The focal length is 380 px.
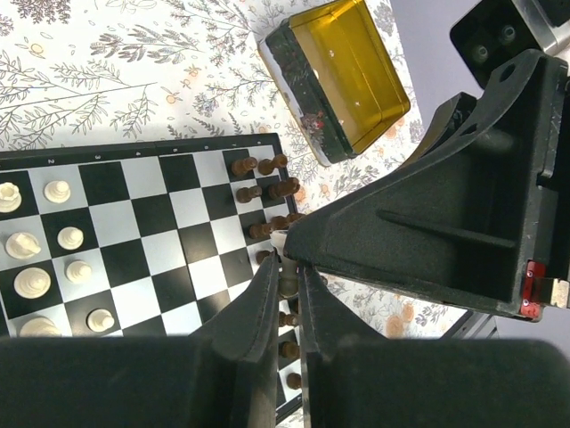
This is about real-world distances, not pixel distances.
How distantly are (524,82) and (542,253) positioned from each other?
0.063m

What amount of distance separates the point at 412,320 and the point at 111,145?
46.3 cm

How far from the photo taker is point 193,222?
0.339 m

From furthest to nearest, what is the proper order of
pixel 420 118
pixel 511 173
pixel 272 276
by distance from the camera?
pixel 420 118 → pixel 511 173 → pixel 272 276

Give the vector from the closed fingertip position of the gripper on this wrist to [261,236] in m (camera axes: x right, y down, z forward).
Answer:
(-0.026, 0.002, 0.233)

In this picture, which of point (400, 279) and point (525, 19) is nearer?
point (400, 279)

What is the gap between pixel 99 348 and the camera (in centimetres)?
3.3

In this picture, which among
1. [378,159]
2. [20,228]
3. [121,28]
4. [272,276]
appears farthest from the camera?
[378,159]

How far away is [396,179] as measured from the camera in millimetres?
136

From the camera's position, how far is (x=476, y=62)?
0.198 metres

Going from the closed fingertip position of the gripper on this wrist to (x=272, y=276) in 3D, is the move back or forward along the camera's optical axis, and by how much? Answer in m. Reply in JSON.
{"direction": "back", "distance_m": 0.032}

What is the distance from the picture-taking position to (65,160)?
11.10 inches

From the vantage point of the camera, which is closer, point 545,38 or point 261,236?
point 545,38

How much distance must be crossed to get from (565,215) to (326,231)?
86 mm

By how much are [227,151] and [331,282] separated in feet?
0.661

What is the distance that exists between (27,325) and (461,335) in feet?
2.078

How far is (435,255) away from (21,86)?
1.012 ft

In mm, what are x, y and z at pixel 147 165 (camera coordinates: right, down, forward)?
(-114, -40, 321)

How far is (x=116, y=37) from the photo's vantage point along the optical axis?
337 mm

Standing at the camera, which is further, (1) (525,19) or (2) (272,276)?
(1) (525,19)

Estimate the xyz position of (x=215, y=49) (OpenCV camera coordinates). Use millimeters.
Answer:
(-72, -172, 404)

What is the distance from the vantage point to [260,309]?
0.091 metres

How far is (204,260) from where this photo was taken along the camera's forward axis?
0.340m

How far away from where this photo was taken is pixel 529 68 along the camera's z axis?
0.453 ft

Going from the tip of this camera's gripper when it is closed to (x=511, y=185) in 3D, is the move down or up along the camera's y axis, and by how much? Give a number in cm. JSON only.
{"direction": "up", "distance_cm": 3.1}

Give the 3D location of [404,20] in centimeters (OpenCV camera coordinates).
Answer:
(21.5, -34.6, 68.0)

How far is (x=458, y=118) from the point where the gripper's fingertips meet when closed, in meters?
0.104
